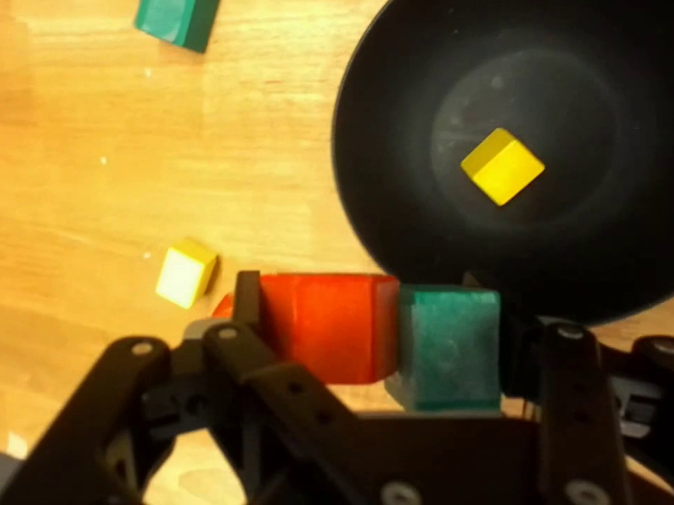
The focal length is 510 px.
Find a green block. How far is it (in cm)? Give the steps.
Pixel: (444, 379)
Edges: (399, 348), (498, 348)
Apparent span = 498 - 399 = 99 px
Real span ~ 2.6 cm
Depth = focal length * real span / apparent span = 510 * 2.6 / 99 = 13.4 cm
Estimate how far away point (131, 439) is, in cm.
9.4
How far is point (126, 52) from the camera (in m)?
0.354
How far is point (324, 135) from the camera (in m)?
0.314
